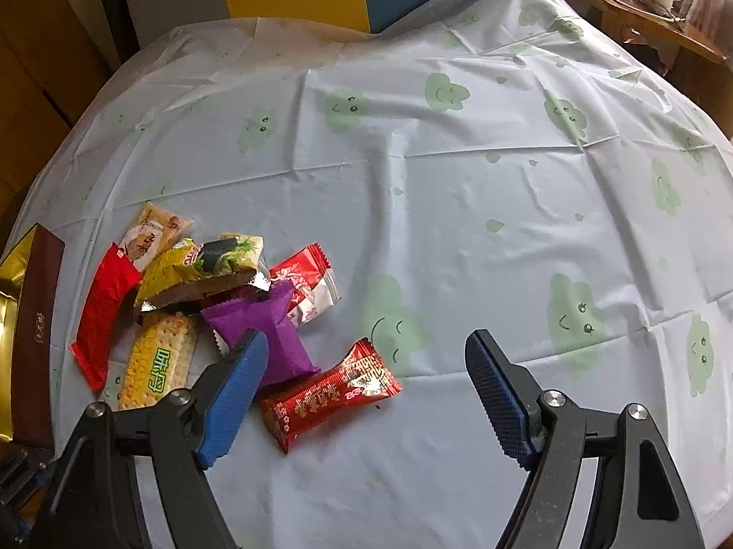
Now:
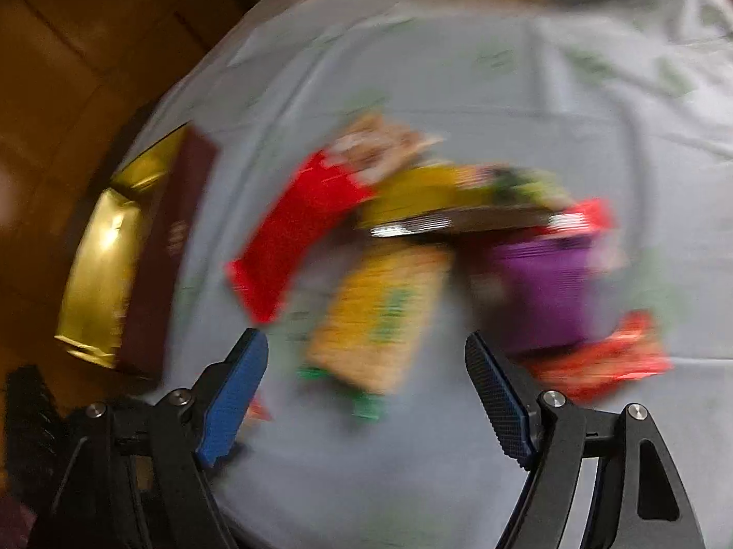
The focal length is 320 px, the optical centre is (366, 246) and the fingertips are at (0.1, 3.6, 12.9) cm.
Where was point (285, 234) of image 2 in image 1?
[96, 317]
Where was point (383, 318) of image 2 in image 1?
[154, 375]
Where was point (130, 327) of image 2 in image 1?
[19, 405]
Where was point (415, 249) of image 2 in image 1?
[168, 318]
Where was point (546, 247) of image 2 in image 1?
[246, 302]
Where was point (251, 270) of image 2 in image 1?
[84, 349]
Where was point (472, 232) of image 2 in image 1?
[205, 297]
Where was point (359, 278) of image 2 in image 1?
[141, 345]
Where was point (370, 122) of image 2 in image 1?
[149, 212]
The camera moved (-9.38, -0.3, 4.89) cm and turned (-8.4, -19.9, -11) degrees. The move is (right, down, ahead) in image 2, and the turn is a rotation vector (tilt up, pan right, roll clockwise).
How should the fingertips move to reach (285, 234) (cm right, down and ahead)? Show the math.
In image 1: (96, 317)
Lens distortion: too large to triangulate
Depth by eye ~ 20.6 cm
Right of the camera = (x - centre x) * depth / focal length = (285 - 366) * 20.6 / 320 = -5.2 cm
Down from the camera = (y - centre y) * depth / focal length = (234 - 246) * 20.6 / 320 = -0.8 cm
From the fingertips = (right, down, depth) - fingertips = (-5.2, -0.8, 20.6) - (0.1, 3.6, 12.9) = (-5.3, -4.4, 7.7) cm
Would closing now pinch that exact spot? no
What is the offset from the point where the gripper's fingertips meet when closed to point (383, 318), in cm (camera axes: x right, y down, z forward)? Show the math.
In image 1: (154, 375)
Lens distortion: too large to triangulate
Depth by eye ~ 16.6 cm
Right of the camera = (x - centre x) * depth / focal length = (383 - 366) * 16.6 / 320 = 0.9 cm
Down from the camera = (y - centre y) * depth / focal length = (318 - 246) * 16.6 / 320 = 3.7 cm
From the fingertips = (right, down, depth) - fingertips = (0.9, 3.7, 16.6) - (0.1, 3.6, 12.9) = (0.8, 0.1, 3.7) cm
Would closing now pinch that exact spot? no
